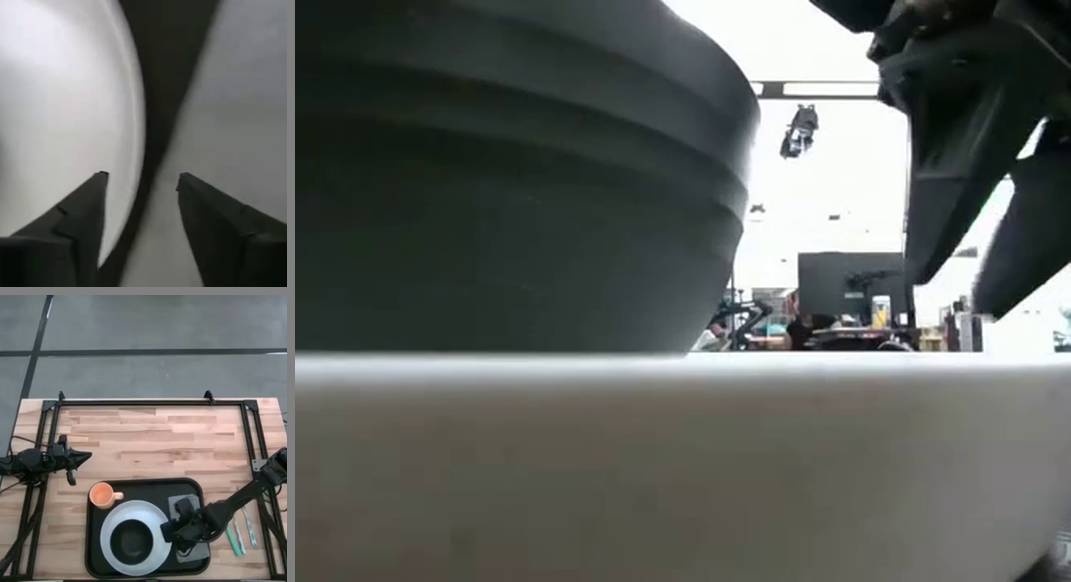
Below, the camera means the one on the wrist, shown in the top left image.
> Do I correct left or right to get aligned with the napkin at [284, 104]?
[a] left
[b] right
b
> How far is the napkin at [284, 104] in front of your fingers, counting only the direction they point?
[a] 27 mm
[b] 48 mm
a
